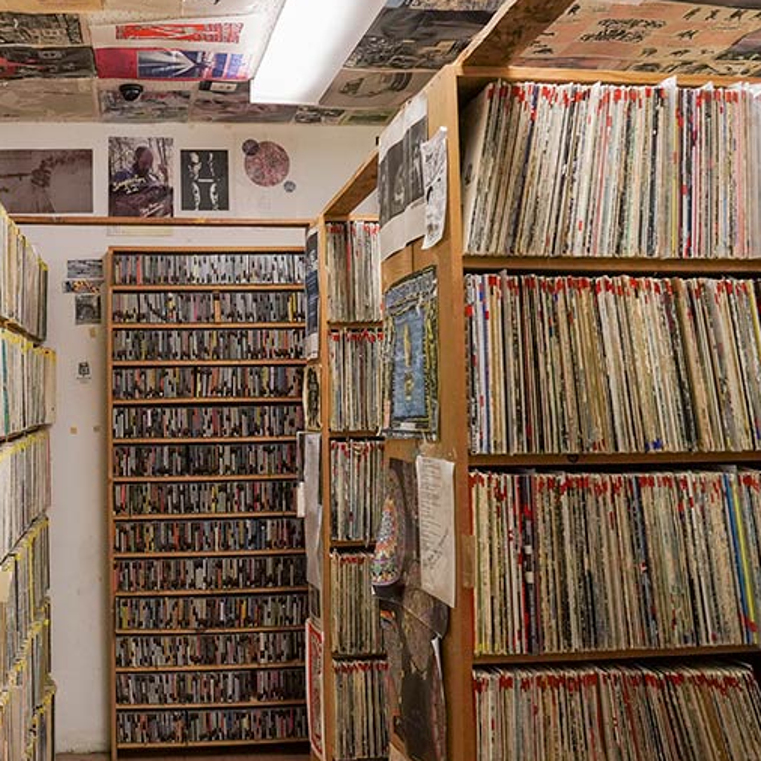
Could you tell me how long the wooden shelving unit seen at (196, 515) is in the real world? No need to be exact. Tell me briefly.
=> Somewhere around 2.0 meters.
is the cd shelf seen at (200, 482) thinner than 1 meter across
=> yes
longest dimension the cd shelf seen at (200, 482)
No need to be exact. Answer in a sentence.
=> I'd say 2.0 meters.
